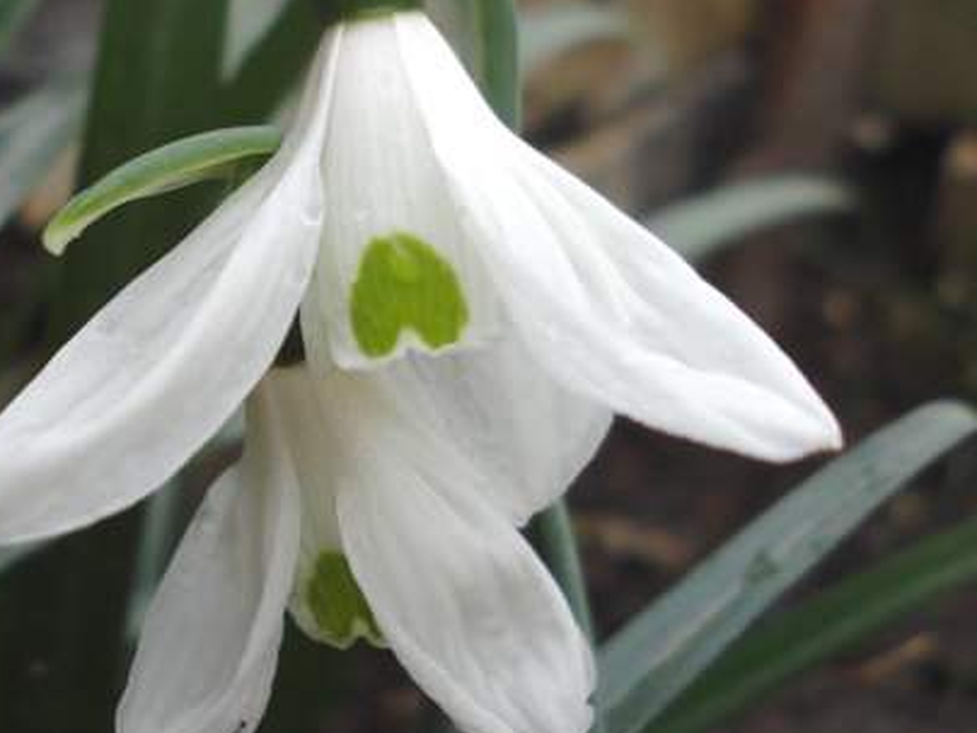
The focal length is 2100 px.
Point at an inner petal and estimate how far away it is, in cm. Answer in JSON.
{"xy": [390, 221], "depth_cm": 8.1}
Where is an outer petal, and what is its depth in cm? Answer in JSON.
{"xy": [155, 359], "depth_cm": 7.7}
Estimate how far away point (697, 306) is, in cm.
8.0
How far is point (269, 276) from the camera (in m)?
0.077
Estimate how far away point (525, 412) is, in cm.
8.7
